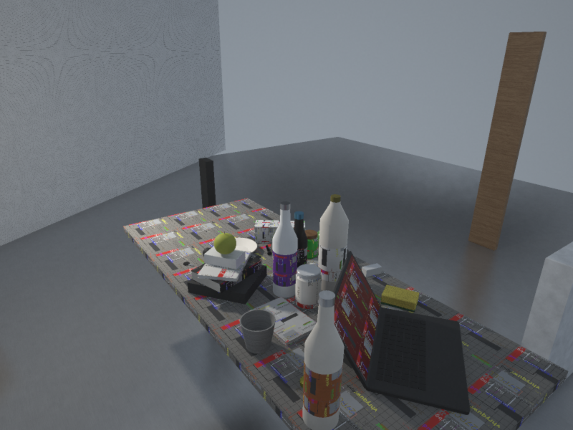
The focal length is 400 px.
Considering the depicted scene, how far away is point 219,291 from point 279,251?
219 millimetres

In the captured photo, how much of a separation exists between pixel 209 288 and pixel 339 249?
1.378ft

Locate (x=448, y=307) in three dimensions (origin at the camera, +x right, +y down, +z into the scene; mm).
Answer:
(487, 280, 1211)

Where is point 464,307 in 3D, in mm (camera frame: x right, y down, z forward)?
(1083, 565, 2443)

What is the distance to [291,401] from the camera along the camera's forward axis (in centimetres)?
88.2

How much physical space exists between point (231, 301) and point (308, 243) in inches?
14.70

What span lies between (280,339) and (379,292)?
0.389m

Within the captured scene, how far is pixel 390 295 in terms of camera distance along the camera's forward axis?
1211 mm

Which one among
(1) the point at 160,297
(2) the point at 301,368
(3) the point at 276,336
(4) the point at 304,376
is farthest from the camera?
(1) the point at 160,297

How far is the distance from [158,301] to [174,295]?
0.338 ft

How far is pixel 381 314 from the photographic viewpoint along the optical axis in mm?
1159

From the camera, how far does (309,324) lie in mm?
1116

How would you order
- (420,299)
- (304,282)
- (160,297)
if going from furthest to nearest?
(160,297) → (420,299) → (304,282)

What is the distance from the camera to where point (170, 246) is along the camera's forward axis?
157.3 centimetres

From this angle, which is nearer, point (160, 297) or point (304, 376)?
point (304, 376)

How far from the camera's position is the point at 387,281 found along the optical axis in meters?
1.348

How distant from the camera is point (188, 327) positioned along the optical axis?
7.393ft

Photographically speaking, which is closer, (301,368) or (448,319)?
(301,368)

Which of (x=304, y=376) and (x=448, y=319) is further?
(x=448, y=319)

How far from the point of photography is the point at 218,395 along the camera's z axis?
1809mm

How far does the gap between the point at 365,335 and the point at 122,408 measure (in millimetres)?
1285

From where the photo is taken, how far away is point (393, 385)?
0.910m

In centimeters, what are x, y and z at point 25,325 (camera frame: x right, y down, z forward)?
(-147.0, 61.9, 226.1)
